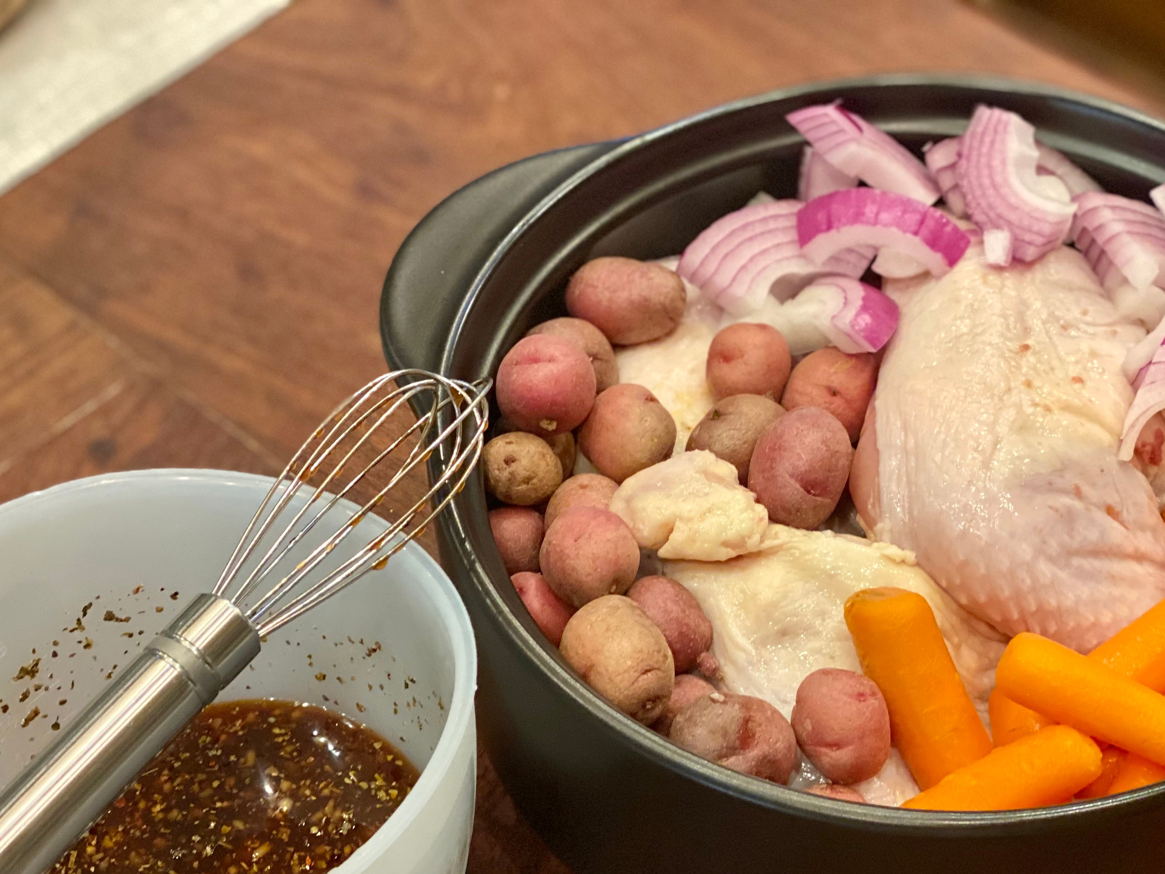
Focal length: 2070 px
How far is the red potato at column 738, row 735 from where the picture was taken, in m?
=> 0.481 metres
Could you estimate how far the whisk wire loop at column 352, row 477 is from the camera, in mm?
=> 508 millimetres
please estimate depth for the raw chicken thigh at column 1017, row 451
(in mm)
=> 516 millimetres
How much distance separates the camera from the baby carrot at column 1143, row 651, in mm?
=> 493 millimetres
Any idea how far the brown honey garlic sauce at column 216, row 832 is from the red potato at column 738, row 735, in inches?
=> 4.9 inches
